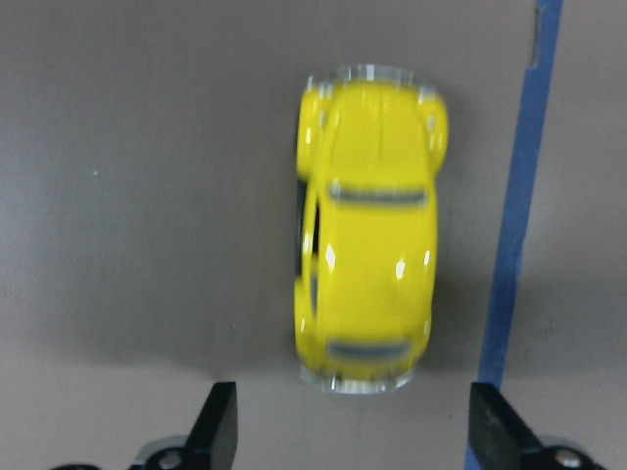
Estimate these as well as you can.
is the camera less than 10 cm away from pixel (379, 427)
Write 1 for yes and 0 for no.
0
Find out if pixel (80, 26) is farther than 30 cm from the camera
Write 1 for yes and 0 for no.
0
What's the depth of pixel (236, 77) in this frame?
15.7 cm
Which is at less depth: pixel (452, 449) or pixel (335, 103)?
pixel (335, 103)
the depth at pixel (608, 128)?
16.7 cm
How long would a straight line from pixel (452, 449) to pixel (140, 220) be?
15.0 cm
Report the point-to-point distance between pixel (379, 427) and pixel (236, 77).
14.2 cm
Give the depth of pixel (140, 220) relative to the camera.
16.2 cm
